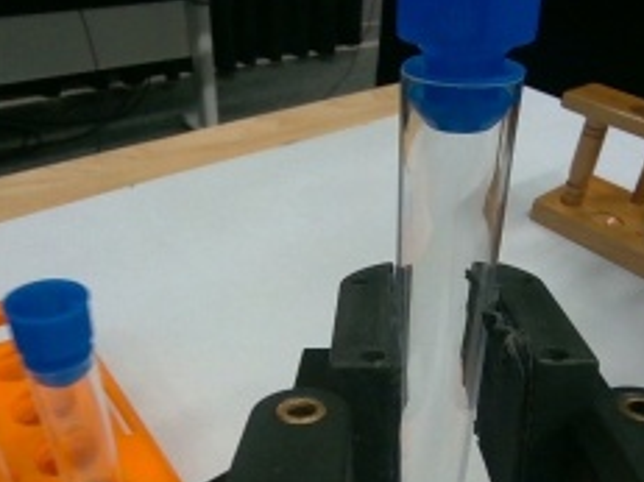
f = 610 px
* **the blue cap at column 46, row 305 or the blue-capped test tube at column 466, row 4 farther away:** The blue cap.
* **the blue cap at column 46, row 305 length:** 2.3 centimeters.
